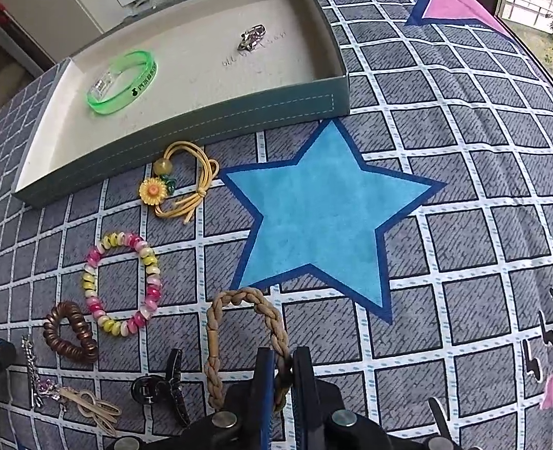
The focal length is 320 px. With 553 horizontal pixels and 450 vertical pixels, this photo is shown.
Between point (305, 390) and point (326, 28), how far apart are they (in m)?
0.235

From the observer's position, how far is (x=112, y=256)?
198 millimetres

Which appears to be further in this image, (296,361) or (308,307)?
(308,307)

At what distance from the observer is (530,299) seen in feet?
0.432

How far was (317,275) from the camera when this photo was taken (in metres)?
0.164

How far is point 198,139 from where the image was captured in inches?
8.18

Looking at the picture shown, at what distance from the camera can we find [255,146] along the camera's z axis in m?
0.205

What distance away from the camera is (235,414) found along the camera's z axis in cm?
7.1

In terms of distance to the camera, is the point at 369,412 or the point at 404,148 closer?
the point at 369,412

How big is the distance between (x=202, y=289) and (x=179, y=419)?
3.00 inches

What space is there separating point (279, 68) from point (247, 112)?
2.65 inches

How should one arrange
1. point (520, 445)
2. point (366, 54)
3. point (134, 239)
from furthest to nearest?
1. point (366, 54)
2. point (134, 239)
3. point (520, 445)

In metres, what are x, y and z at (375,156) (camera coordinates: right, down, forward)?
(0.060, -0.043, 0.184)

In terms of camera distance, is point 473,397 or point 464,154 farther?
point 464,154

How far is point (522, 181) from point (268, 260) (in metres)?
0.171

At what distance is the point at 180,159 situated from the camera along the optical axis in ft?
0.712

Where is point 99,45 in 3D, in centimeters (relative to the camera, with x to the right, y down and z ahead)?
(-21.1, -22.9, 29.6)

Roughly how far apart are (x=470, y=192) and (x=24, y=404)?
369mm

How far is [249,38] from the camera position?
24.4cm

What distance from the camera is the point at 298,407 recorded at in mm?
80

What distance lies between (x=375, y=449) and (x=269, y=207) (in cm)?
14.7

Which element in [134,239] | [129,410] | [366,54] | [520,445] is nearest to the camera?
[520,445]

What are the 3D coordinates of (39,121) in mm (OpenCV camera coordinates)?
(-248, -123, 254)
